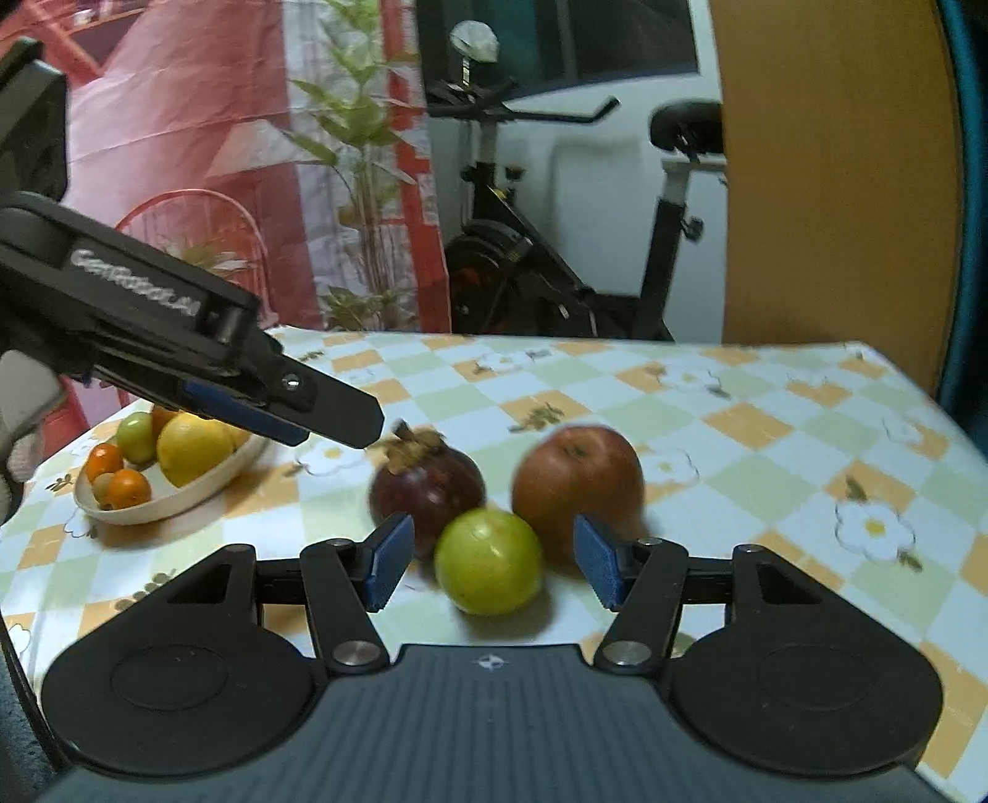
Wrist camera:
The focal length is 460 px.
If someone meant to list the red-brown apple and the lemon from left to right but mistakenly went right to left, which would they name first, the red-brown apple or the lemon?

The red-brown apple

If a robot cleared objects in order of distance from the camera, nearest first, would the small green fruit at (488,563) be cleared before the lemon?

Yes

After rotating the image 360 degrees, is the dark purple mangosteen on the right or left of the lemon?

Right

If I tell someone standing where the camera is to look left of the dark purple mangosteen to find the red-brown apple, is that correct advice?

No

